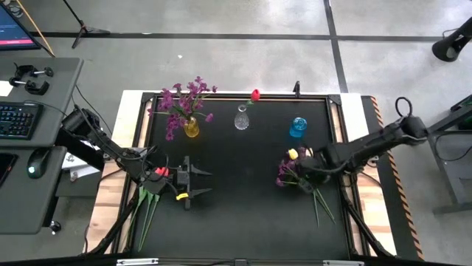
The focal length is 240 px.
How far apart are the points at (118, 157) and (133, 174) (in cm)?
7.5
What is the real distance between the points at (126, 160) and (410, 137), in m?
0.861
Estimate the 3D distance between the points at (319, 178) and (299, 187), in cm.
7.9
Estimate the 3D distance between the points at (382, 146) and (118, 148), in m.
0.869
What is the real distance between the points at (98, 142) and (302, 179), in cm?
69.5
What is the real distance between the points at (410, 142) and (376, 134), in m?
0.099
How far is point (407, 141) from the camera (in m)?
0.694
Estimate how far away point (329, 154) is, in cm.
74.6
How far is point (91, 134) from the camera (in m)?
0.687
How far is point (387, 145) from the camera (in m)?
0.783
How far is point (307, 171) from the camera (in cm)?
78.6
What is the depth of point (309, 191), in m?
0.855
